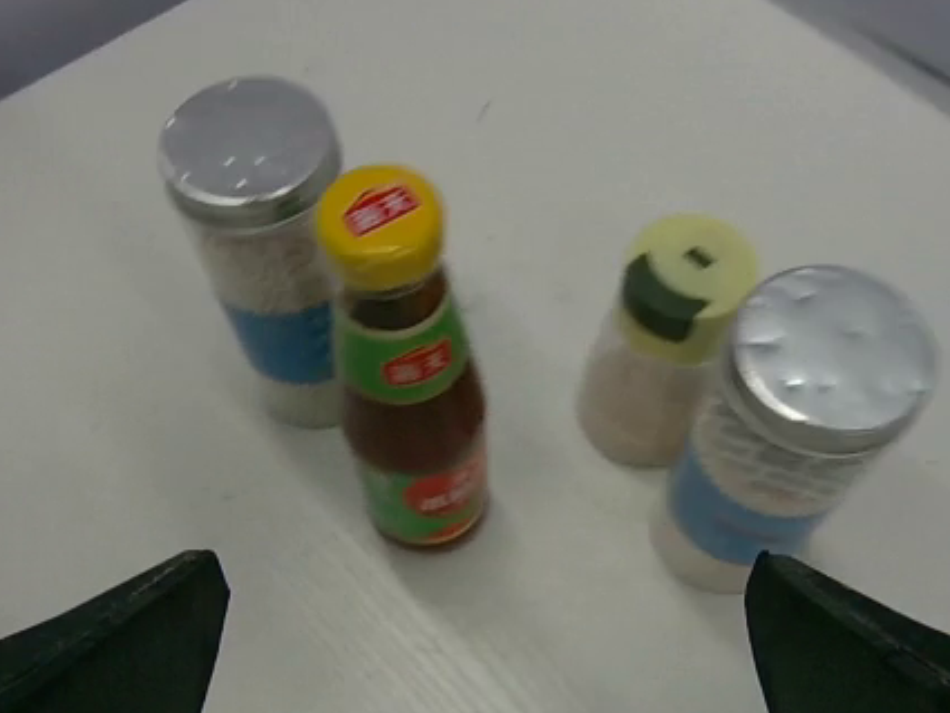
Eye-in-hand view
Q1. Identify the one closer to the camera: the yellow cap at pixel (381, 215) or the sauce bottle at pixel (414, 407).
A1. The yellow cap

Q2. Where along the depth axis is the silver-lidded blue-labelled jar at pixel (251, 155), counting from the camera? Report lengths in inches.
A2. Around 10.9 in

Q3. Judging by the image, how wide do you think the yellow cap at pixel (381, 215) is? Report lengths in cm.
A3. Around 3.1 cm

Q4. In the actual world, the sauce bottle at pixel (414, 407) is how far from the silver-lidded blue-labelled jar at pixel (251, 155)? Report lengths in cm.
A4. Around 9.6 cm

